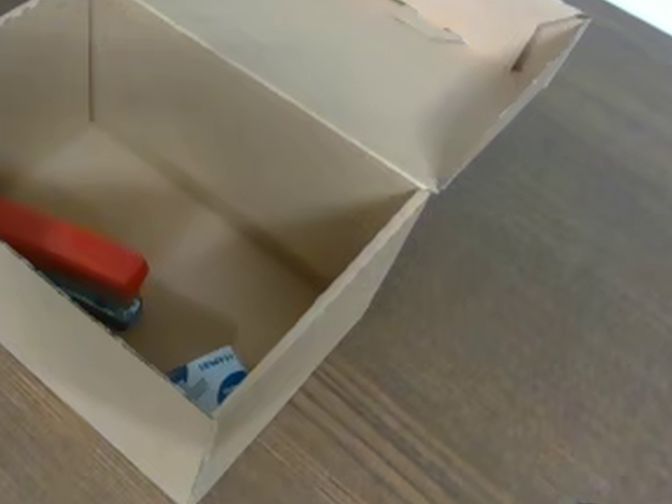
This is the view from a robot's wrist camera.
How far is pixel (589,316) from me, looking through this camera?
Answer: The depth is 42.5 cm.
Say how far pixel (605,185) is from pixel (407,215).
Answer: Roughly 22.9 cm.
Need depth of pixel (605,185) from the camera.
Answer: Somewhere near 48.7 cm.
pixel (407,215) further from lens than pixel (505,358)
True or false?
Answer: False.
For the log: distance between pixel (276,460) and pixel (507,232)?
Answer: Somewhere around 19.3 cm.
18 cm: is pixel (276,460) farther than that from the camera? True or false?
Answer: True.
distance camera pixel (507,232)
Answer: 44.6 cm.
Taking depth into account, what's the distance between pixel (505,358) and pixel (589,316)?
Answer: 5.8 cm or so.
